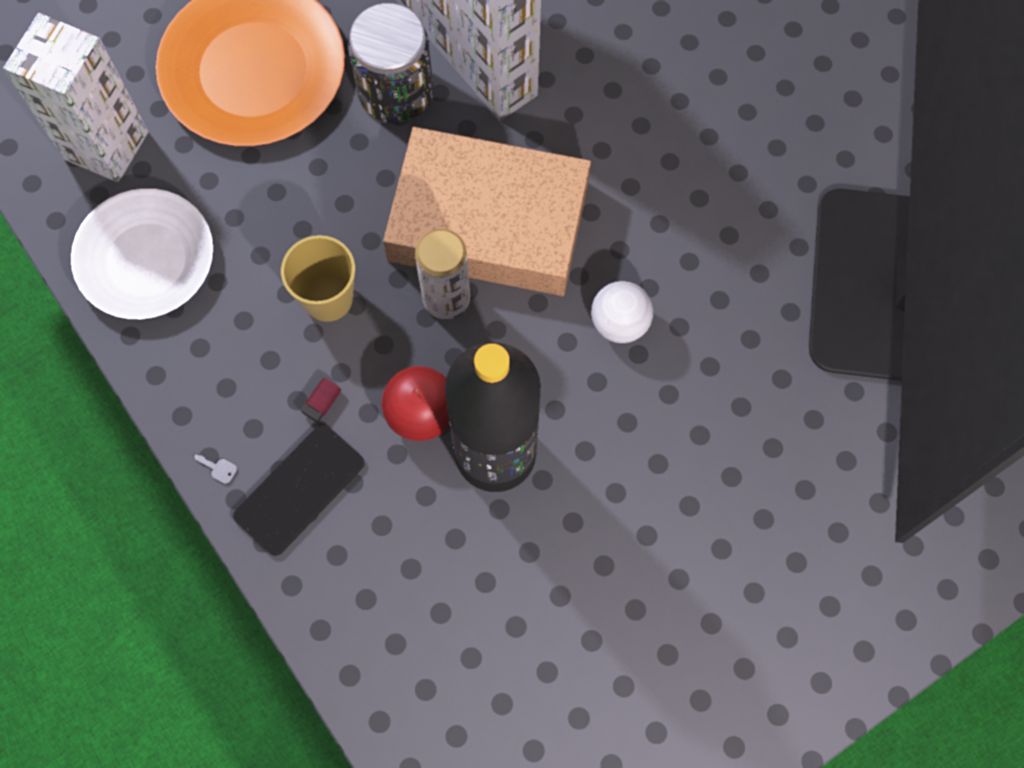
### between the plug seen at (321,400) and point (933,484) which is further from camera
The plug seen at (321,400)

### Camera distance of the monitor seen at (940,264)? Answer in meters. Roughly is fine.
Approx. 1.3m

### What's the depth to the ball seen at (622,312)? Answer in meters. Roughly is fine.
Approx. 1.5m

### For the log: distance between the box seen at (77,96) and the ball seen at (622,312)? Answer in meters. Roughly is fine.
Approx. 0.6m

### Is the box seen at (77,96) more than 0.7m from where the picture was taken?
Yes

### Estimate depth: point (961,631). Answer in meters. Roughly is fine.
Approx. 1.4m

